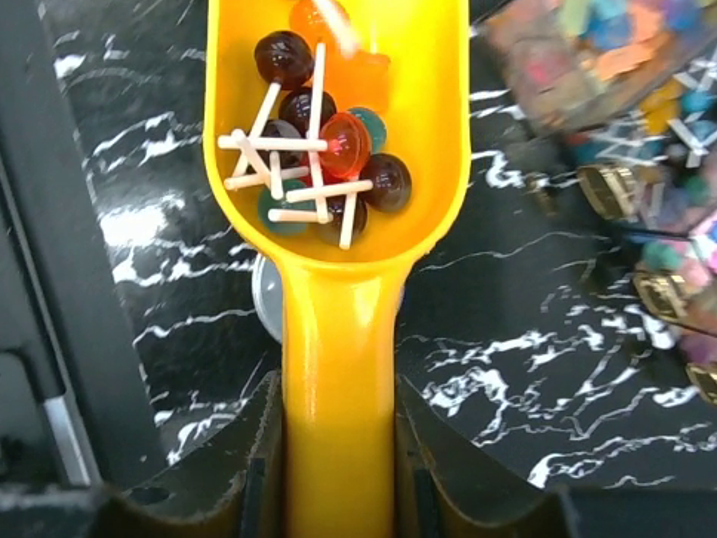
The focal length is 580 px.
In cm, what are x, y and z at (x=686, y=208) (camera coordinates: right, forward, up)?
(20.9, 37.5, 3.8)

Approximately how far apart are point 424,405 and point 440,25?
0.092 meters

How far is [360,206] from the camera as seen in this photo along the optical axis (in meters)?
0.143

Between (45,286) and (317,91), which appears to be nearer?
(317,91)

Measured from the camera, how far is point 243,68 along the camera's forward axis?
0.473ft

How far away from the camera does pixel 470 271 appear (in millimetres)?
363

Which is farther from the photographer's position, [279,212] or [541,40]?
[541,40]

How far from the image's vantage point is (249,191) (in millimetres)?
136

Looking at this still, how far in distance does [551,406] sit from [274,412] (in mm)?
324

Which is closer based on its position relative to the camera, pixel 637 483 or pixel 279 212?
pixel 279 212

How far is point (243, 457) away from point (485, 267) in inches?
11.58

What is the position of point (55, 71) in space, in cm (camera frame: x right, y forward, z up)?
(-15.1, 29.1, 9.8)

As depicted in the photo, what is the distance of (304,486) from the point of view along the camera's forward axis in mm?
110

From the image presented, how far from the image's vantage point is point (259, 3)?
0.149 meters

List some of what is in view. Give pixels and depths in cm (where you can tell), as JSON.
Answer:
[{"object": "yellow scoop", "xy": [338, 171], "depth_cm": 13.9}, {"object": "clear round lid", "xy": [264, 297]}]

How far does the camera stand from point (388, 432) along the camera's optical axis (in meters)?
0.114

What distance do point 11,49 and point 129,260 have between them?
0.377ft

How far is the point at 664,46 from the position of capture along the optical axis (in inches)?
13.74
